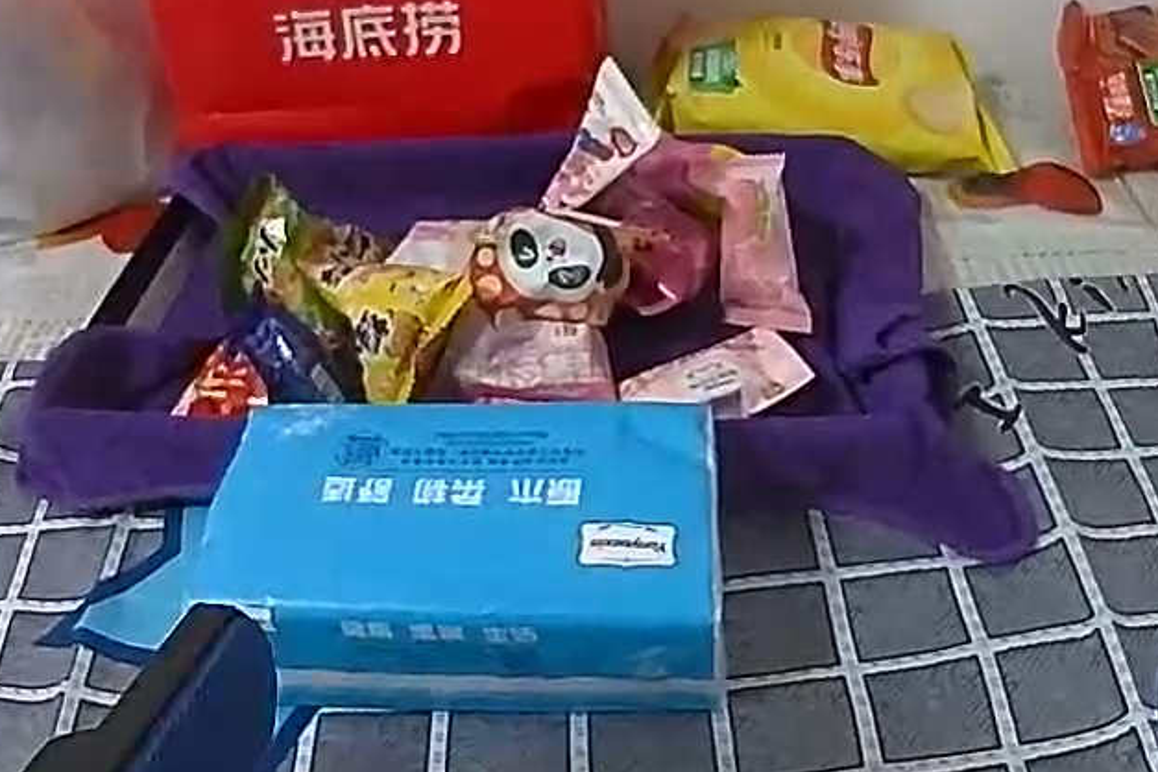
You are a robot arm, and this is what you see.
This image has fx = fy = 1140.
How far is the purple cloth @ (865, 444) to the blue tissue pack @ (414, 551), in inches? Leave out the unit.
6.0
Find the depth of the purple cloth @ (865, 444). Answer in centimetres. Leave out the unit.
37.6
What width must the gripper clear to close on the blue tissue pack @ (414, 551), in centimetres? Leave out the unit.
9.3
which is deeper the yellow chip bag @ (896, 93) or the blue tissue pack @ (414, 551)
yellow chip bag
